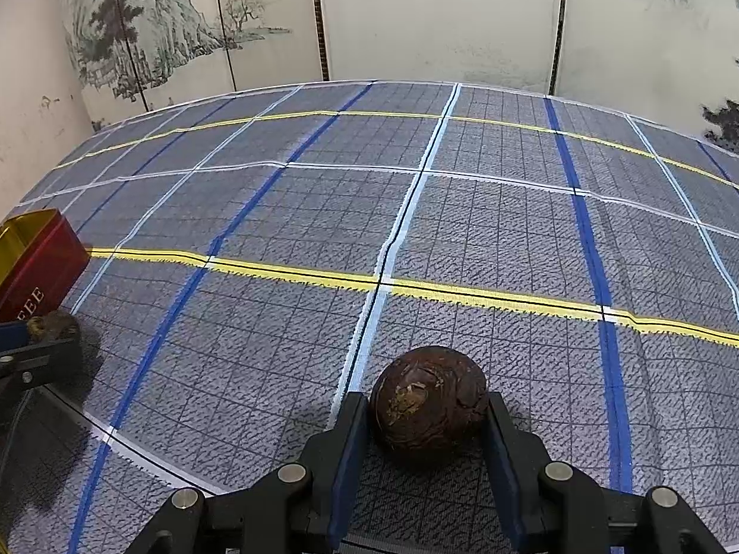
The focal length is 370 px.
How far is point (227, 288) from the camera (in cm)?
16.7
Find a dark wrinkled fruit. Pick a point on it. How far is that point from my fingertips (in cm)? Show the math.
Where the fingertips would meet: at (423, 410), depth ≈ 12.9 cm
Dark wrinkled fruit: at (429, 398), depth ≈ 10.2 cm
Ahead = object depth - fingertip depth = 10.2 - 12.9 = -2.7 cm
Right of the fingertips ≈ 0.1 cm
Down from the fingertips ≈ -1.1 cm
Distance = sqrt(ahead^2 + right^2 + down^2) = sqrt((-2.7)^2 + 0.1^2 + (-1.1)^2) = 2.9 cm
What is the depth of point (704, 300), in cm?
15.8
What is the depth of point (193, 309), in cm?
15.9
